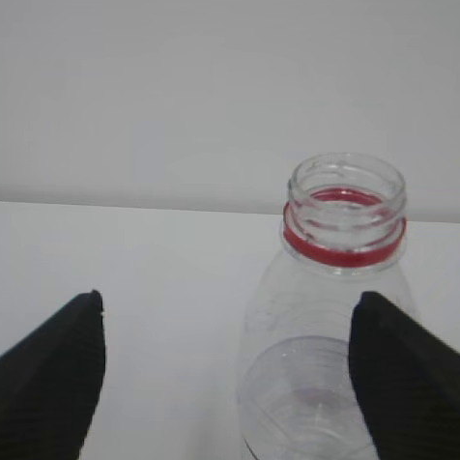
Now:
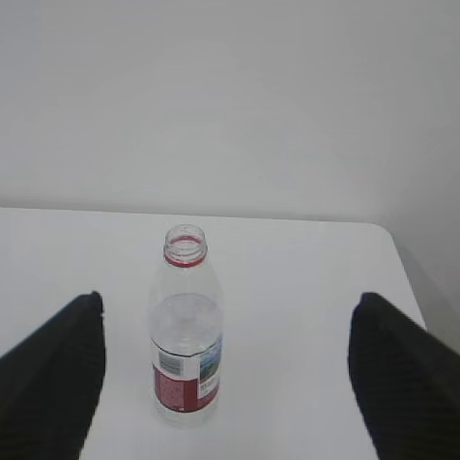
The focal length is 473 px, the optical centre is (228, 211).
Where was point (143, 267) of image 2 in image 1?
[224, 290]
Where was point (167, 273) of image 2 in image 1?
[293, 283]
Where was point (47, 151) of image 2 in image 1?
[93, 125]
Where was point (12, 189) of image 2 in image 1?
[51, 184]
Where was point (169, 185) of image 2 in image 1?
[261, 172]
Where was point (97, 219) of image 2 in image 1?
[159, 222]
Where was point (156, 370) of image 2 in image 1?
out of view
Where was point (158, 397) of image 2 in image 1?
out of view
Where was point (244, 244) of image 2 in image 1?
hidden
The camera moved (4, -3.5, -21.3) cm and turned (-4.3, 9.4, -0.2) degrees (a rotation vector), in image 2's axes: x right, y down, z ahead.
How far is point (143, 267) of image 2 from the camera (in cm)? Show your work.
Match in image 1: (224, 290)
Lens distortion: small
Without the rotation = (224, 290) rotated by (4.3, -9.4, 0.2) degrees = (146, 255)
Shift in y = 255 − 267 = -12 px
Pixels from centre = 255 − 211 = 44 px
Depth = (focal length × move down − pixels from centre × move ahead) / shift = (473 × (-3.5) − 44 × (-21.3)) / (-12) = (-1655.5 − (-937.2)) / (-12) = -718.3 / (-12) = 59.9 cm
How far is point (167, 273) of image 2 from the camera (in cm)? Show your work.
Match in image 1: (293, 283)
Lens distortion: small
Without the rotation = (293, 283) rotated by (4.3, -9.4, 0.2) degrees = (215, 247)
Shift in x = 215 − 167 = 48 px
Pixels from centre = 215 − 228 = -13 px
Depth = (focal length × move right − pixels from centre × move ahead) / shift = (473 × 4 − (-13) × (-21.3)) / 48 = (1892 − 276.9) / 48 = 1615.1 / 48 = 33.6 cm
